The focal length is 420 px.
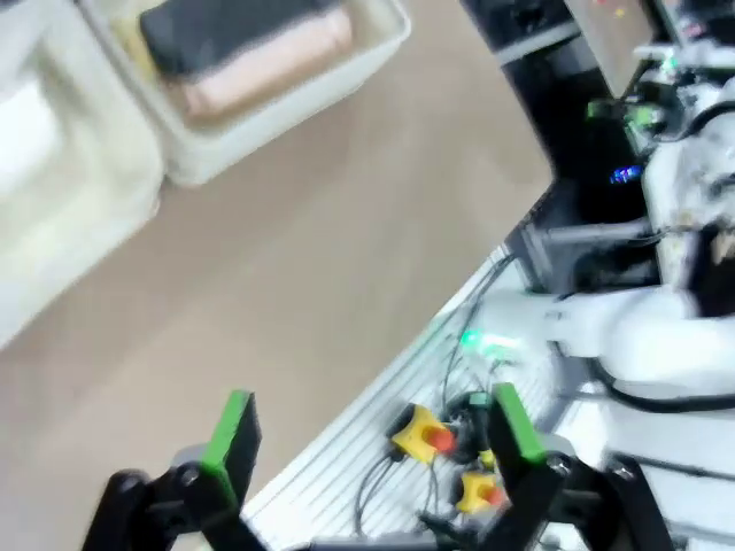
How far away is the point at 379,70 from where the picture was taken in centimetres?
53.0

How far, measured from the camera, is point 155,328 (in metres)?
0.383

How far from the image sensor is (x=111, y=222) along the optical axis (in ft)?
1.044

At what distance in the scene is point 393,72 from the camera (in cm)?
54.3

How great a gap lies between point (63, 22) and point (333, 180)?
35.1 centimetres

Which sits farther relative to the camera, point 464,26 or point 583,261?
point 583,261

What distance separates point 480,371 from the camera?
80.4cm

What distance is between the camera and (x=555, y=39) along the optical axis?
1404 mm

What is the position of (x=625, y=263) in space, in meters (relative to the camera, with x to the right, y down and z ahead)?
(1.488, -0.108, 2.076)

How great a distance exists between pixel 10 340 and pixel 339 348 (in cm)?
37.4

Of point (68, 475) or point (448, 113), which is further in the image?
point (448, 113)

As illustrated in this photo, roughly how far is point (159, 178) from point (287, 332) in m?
0.234

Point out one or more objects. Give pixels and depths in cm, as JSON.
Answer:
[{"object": "pale pink towel", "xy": [270, 78], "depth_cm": 39.0}]

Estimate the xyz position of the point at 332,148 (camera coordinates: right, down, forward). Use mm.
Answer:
(-42, -164, 493)

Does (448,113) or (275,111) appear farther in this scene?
(448,113)

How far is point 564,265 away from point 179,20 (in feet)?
7.140

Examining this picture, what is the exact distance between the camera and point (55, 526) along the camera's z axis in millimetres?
300

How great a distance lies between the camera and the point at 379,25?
1.335 ft
